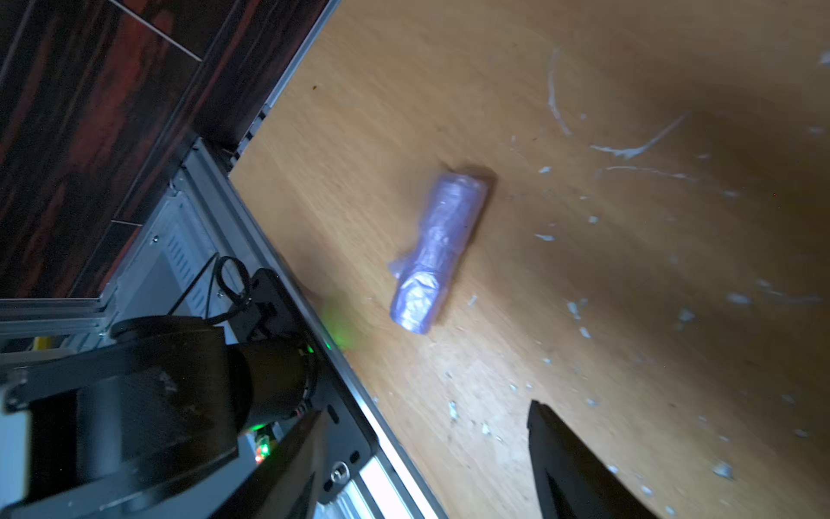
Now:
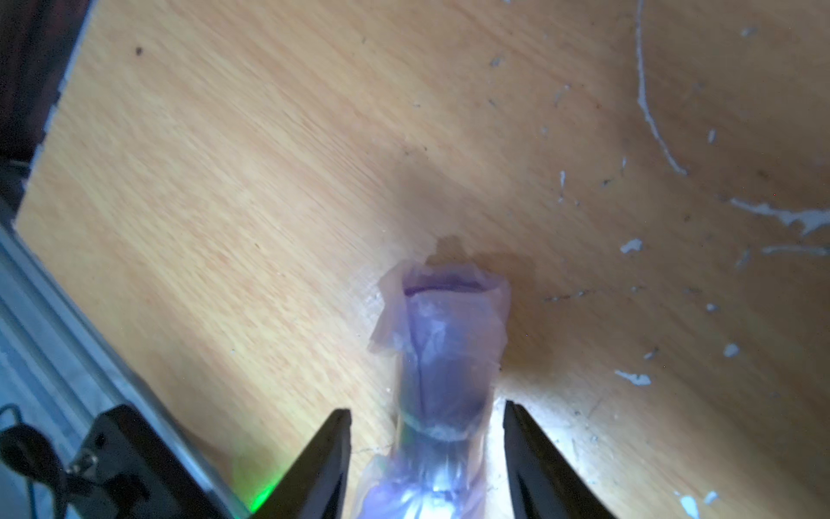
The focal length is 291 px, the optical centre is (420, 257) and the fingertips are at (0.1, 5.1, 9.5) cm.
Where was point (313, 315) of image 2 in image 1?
[382, 214]
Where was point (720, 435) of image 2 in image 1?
[587, 265]
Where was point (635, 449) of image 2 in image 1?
[545, 277]
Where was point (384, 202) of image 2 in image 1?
[425, 153]
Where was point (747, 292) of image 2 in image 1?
[600, 189]
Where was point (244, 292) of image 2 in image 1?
[347, 203]
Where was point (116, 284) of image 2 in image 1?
[277, 202]
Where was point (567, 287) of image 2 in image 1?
[513, 192]
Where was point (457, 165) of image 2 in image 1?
[462, 134]
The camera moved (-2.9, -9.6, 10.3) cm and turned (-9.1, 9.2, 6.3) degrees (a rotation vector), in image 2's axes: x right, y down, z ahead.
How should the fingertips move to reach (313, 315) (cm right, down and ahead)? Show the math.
Same point in image 1: (382, 214)
Lens distortion: small
Without the rotation = (382, 214) rotated by (9.1, -9.2, -6.3) degrees = (323, 170)
Shift in y = 170 - 315 = -145 px
Pixels from centre = 170 - 257 = -87 px
Depth = (focal length * move down - pixels from centre * move ahead) / shift = (291 * (-9.6) - (-87) * 10.3) / (-145) = (-2793.6 - (-896.1)) / (-145) = -1897.5 / (-145) = 13.1 cm
Right of the camera: about -4.8 cm
Down from the camera: about 2.4 cm
From the fingertips = (right, down, depth) - fingertips = (-4.8, 2.4, 13.1) - (0.1, 5.1, 9.5) = (-4.9, -2.7, 3.6) cm
Between the fingers? no
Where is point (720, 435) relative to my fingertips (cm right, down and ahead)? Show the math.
Same point in image 1: (587, 265)
Lens distortion: small
Without the rotation = (587, 265) rotated by (9.1, -9.2, -6.3) degrees = (529, 205)
Shift in y = 205 - 435 = -230 px
Pixels from centre = 205 - 257 = -52 px
Depth = (focal length * move down - pixels from centre * move ahead) / shift = (291 * (-9.6) - (-52) * 10.3) / (-230) = (-2793.6 - (-535.6)) / (-230) = -2258 / (-230) = 9.8 cm
Right of the camera: about 10.1 cm
Down from the camera: about 5.6 cm
From the fingertips = (right, down, depth) - fingertips = (10.1, 5.6, 9.8) - (0.1, 5.1, 9.5) = (10.0, 0.5, 0.3) cm
Between the fingers? no
